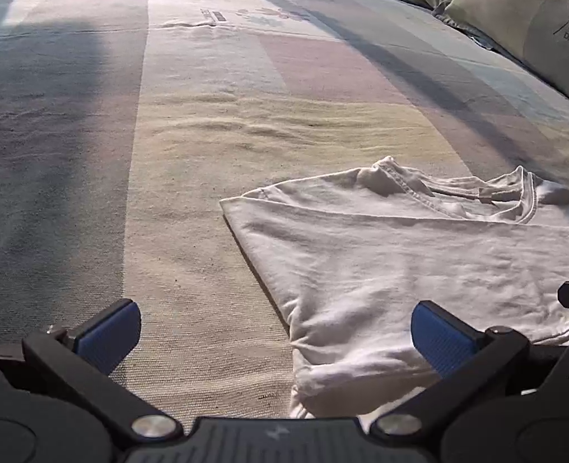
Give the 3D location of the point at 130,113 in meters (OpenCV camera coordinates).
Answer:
(-0.152, -0.115, 0.381)

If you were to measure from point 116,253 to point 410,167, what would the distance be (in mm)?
286

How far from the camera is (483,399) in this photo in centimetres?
7.3

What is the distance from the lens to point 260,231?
28.8 centimetres

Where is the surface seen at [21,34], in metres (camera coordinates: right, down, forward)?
(-0.418, -0.305, 0.510)

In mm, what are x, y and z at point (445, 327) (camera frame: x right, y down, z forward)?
(48, 29, 116)

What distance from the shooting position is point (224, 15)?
0.678 meters

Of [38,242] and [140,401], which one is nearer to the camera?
[140,401]

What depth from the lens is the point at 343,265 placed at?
28.7cm

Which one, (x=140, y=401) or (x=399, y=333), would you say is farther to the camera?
(x=399, y=333)

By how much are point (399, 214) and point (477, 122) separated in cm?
28.1

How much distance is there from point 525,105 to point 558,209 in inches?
13.27

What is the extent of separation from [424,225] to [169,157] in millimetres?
222

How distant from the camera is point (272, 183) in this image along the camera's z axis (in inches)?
13.65

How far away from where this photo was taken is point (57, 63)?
0.443 meters

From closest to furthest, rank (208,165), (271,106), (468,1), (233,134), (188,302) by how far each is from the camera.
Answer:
(188,302) < (208,165) < (233,134) < (271,106) < (468,1)

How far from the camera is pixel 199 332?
0.750ft

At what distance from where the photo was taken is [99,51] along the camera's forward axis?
48.6 centimetres

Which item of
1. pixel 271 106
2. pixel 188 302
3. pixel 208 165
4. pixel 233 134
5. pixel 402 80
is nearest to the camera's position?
pixel 188 302

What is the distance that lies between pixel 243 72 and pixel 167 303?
348 mm

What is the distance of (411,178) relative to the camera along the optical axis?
0.377m

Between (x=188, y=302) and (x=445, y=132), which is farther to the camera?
(x=445, y=132)

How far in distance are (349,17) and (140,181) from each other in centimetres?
74.0
